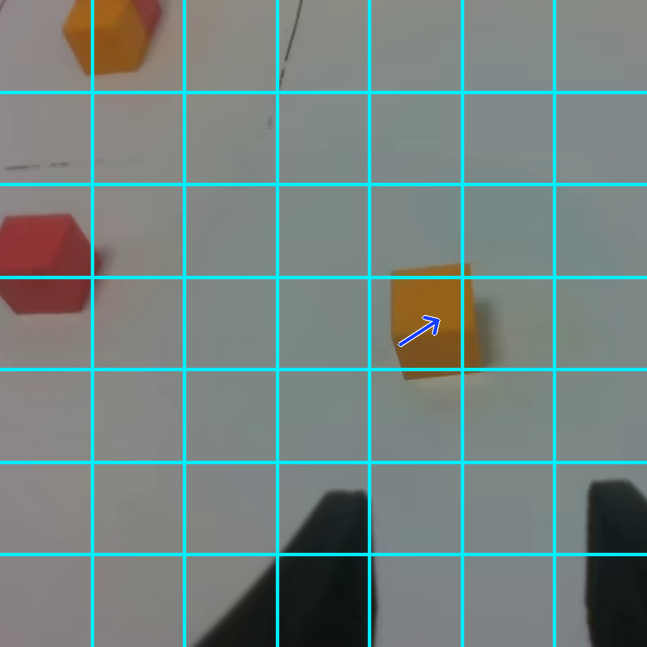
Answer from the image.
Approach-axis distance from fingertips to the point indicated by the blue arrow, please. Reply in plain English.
The approach-axis offset between the TCP and the point indicated by the blue arrow is 261 mm.
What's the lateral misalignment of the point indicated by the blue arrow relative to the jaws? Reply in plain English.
The left-right offset of the point indicated by the blue arrow with respect to the end effector is 4 mm to the left.
